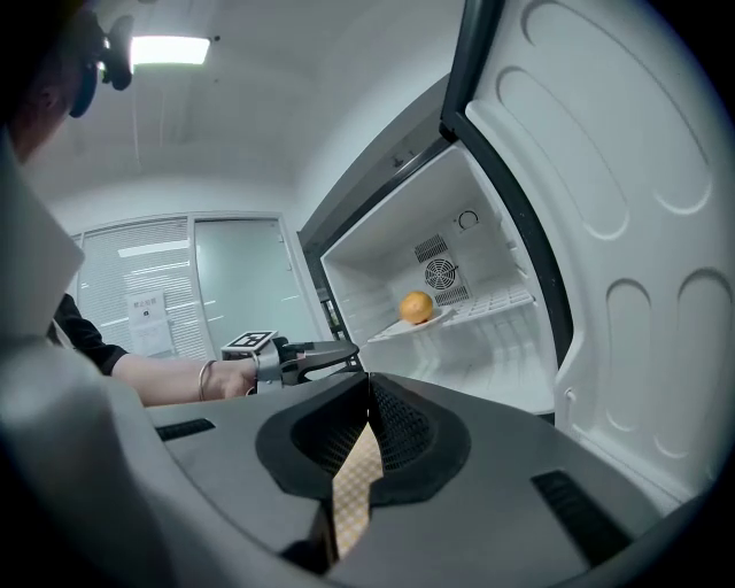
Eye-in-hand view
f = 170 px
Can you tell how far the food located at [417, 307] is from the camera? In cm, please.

33.6 cm

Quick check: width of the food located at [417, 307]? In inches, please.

2.6 in

